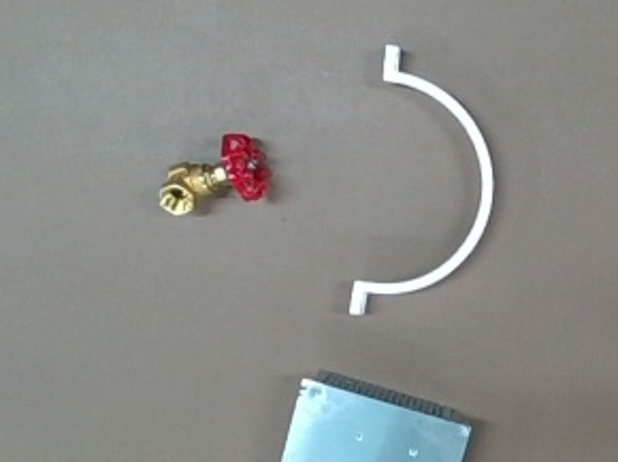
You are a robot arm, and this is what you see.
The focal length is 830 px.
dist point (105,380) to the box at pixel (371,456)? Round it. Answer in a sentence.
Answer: The direct distance between point (105,380) and the box at pixel (371,456) works out to 0.23 m.
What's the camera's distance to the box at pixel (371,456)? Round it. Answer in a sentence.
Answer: From the lens, the box at pixel (371,456) is about 0.61 m away.
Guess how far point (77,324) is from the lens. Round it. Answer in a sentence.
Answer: Point (77,324) has a depth from the camera of 0.69 m.
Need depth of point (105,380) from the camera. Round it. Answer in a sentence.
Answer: From the look of it, point (105,380) is 0.69 m from the camera.
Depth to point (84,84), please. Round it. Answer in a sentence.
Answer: Along the camera's viewing axis, point (84,84) is 0.67 m out.
